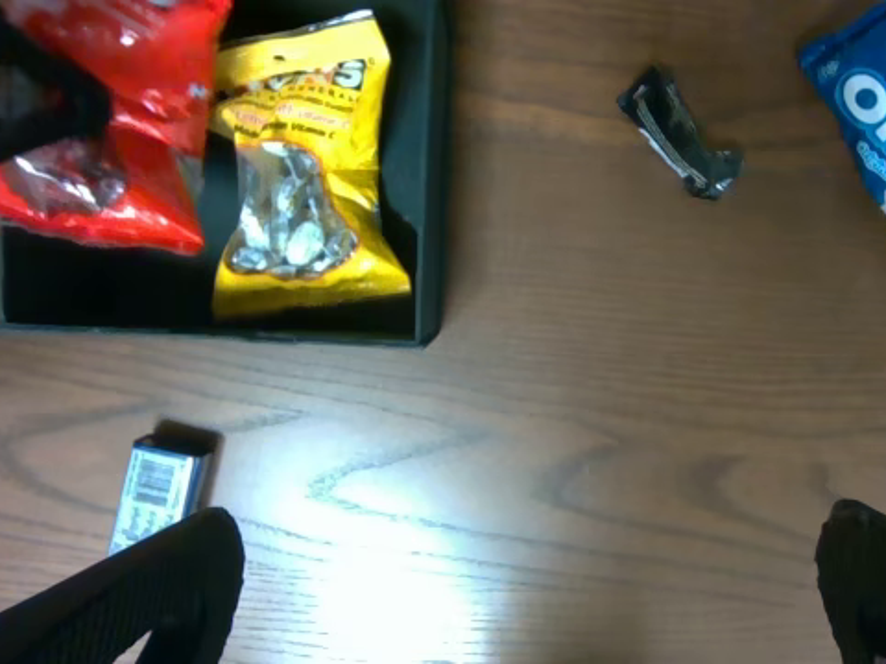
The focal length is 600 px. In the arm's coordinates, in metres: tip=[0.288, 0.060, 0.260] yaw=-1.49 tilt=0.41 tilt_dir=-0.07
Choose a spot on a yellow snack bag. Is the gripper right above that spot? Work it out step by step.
Yellow snack bag: at (301, 76)
Spot straight below the gripper: (498, 375)
Offset right in the image ≈ -0.101 m
Offset up in the image ≈ 0.157 m
Image right, in the arm's axes = (cos(yaw), sin(yaw)) = (cos(-1.49), sin(-1.49)) = (0.081, -0.997)
Image up, in the arm's axes = (-sin(yaw), cos(yaw)) = (0.997, 0.081)
Move = offset right × image right + offset up × image up = -0.101 × (0.081, -0.997) + 0.157 × (0.997, 0.081) = (0.148, 0.113) m
New position = tip + move = (0.288, 0.060) + (0.148, 0.113) = (0.436, 0.173) m
Distance to move = √(0.148² + 0.113²) = 0.186 m
Lined up (within 0.02 m)? 0.186 ≥ 0.02, so no
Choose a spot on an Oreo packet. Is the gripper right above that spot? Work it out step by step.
Oreo packet: at (855, 63)
Spot straight below the gripper: (498, 375)
Offset right in the image ≈ 0.199 m
Offset up in the image ≈ 0.179 m
Image right, in the arm's axes = (cos(yaw), sin(yaw)) = (cos(-1.49), sin(-1.49)) = (0.081, -0.997)
Image up, in the arm's axes = (-sin(yaw), cos(yaw)) = (0.997, 0.081)
Move = offset right × image right + offset up × image up = 0.199 × (0.081, -0.997) + 0.179 × (0.997, 0.081) = (0.195, -0.184) m
New position = tip + move = (0.288, 0.060) + (0.195, -0.184) = (0.483, -0.124) m
Distance to move = √(0.195² + (-0.184)²) = 0.268 m
Lined up (within 0.02 m)? 0.268 ≥ 0.02, so no
